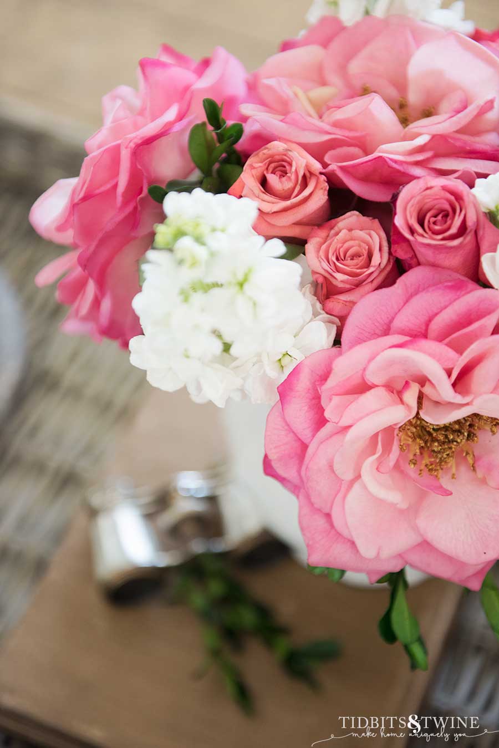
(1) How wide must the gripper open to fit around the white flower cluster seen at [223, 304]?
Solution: 2.5 inches
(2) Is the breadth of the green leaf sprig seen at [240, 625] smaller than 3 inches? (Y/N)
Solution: Y
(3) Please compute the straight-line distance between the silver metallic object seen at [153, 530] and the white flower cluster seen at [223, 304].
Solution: 9.5 inches
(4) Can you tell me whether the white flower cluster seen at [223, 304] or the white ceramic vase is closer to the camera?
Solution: the white flower cluster
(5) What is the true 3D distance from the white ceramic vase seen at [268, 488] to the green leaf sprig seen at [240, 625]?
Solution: 4.1 inches
